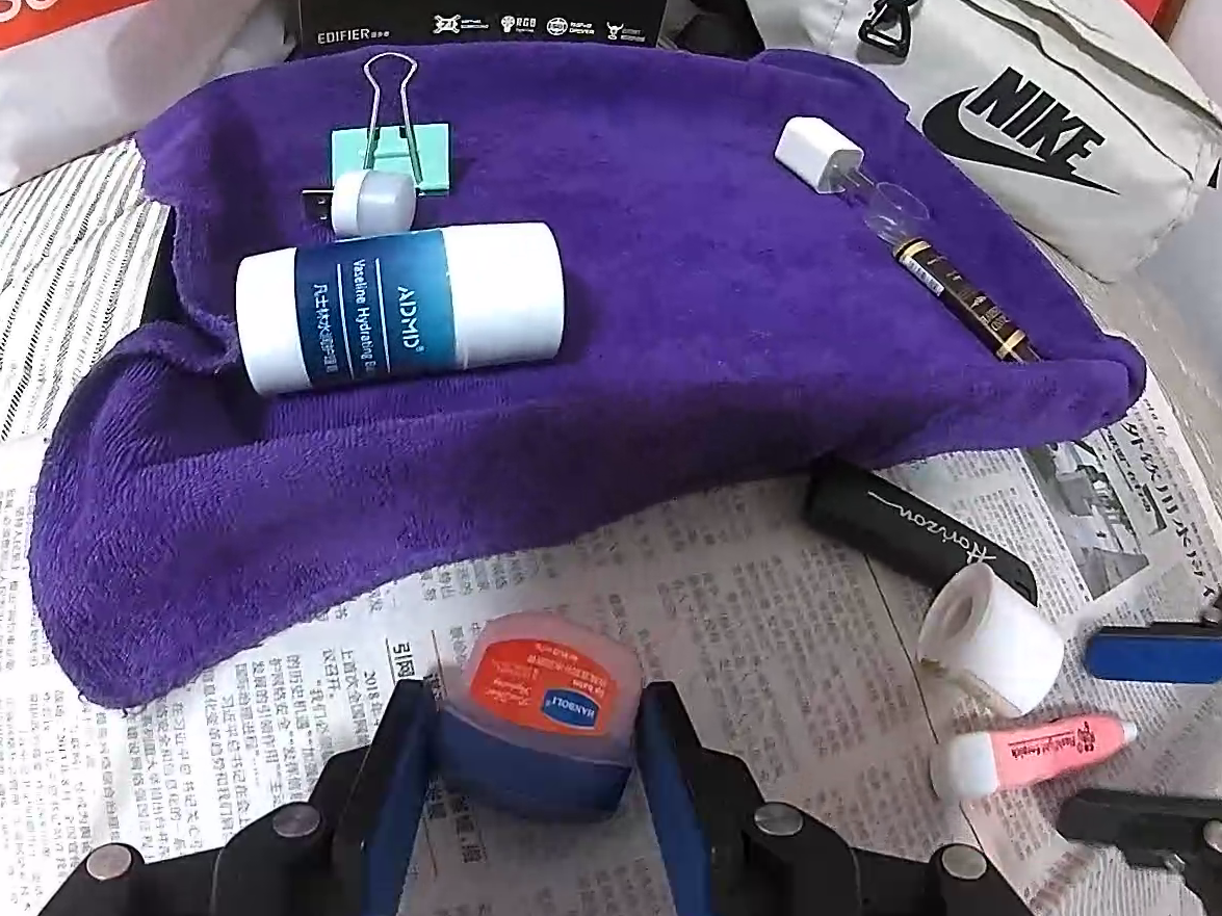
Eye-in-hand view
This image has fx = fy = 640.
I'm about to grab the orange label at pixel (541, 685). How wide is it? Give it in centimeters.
1.6 cm
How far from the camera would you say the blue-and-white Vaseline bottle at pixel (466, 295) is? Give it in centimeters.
13.5 cm
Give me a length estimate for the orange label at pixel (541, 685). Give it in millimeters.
24 mm
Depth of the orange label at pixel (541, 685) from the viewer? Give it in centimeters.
11.0 cm
